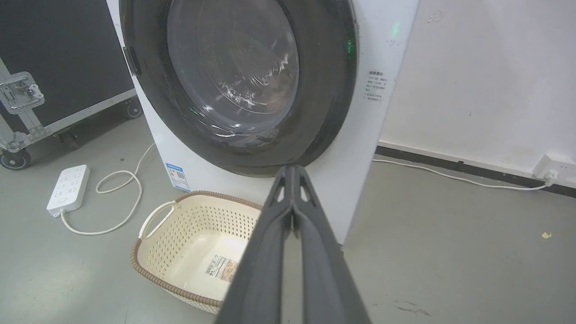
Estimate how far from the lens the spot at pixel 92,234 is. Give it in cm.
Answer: about 66.2 cm
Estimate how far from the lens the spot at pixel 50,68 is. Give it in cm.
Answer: about 81.8 cm
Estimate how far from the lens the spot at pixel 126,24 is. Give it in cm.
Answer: about 43.0 cm
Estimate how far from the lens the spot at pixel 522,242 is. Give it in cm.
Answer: about 64.9 cm
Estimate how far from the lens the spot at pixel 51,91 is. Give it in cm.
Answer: about 84.1 cm
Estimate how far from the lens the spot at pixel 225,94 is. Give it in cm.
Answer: about 52.9 cm
